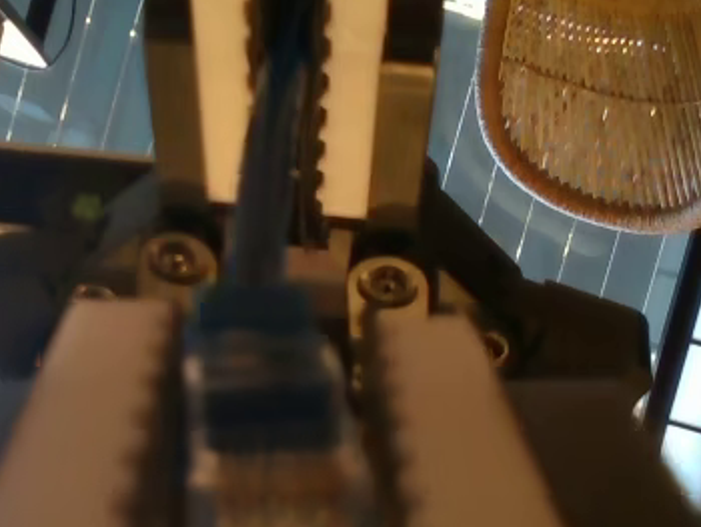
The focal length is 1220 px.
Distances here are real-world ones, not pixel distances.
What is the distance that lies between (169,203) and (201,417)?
7.0 cm

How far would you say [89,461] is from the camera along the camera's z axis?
8.8cm

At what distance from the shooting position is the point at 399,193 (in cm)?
17.3

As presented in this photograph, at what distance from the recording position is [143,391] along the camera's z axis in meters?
0.099

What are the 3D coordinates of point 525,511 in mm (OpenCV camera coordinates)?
(12, 17, 85)

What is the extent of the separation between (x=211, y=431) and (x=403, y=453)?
0.021 meters

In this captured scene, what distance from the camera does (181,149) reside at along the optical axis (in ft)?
0.545

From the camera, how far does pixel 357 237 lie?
17.7 cm

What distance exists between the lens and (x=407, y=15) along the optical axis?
0.525 feet

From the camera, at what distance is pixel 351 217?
6.90 inches

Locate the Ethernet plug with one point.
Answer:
[267, 397]

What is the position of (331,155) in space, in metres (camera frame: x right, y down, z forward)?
(-0.003, -0.015, 0.169)

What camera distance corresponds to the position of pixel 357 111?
0.165 metres
